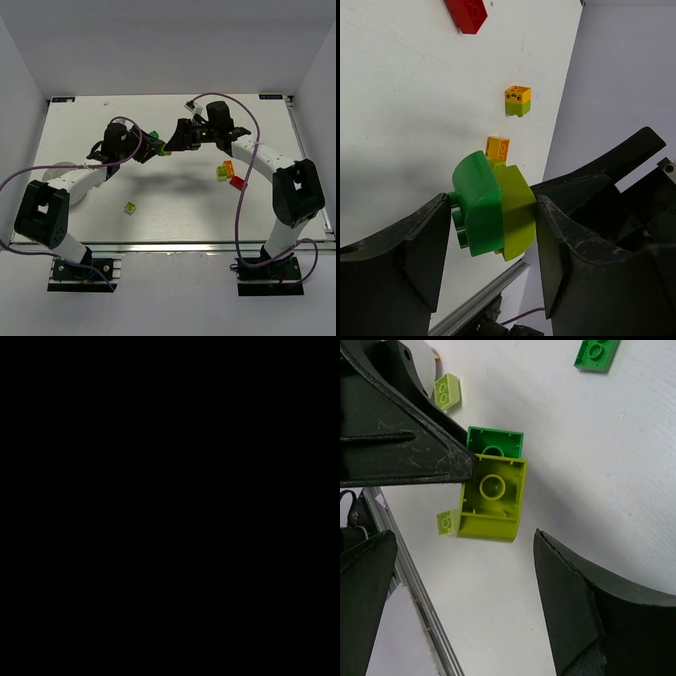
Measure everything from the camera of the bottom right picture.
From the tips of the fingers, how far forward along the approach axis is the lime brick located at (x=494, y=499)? 1.6 cm
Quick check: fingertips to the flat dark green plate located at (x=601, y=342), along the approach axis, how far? 21.2 cm
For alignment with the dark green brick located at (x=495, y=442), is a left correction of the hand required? No
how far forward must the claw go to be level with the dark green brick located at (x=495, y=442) 5.3 cm
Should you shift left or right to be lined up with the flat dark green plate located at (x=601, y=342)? Right
